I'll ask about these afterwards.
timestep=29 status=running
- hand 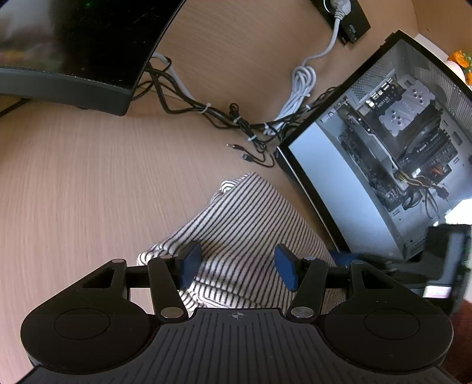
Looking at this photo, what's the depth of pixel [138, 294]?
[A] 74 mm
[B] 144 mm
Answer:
[B]
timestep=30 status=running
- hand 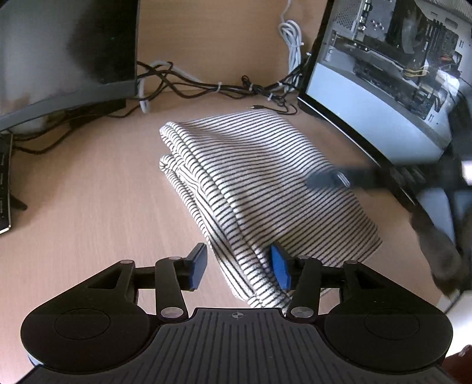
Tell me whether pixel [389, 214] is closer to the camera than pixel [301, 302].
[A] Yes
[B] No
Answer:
[B]
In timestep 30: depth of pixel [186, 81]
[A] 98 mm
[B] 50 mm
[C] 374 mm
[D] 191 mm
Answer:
[C]
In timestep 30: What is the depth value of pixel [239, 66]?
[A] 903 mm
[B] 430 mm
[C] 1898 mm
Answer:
[B]
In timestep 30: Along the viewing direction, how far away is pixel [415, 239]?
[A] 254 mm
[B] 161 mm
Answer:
[A]
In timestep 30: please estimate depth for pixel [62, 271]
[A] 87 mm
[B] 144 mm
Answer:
[B]
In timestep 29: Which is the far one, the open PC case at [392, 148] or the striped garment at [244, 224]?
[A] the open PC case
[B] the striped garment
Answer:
[A]
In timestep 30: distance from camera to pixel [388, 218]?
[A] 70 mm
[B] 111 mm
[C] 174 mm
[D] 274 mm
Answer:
[D]
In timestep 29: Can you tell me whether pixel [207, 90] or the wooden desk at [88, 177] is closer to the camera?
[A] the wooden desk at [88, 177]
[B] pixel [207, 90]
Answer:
[A]
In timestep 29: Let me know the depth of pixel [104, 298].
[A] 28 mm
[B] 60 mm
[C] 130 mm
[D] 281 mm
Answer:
[B]
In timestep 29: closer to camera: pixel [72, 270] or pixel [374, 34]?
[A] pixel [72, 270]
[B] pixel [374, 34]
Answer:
[A]
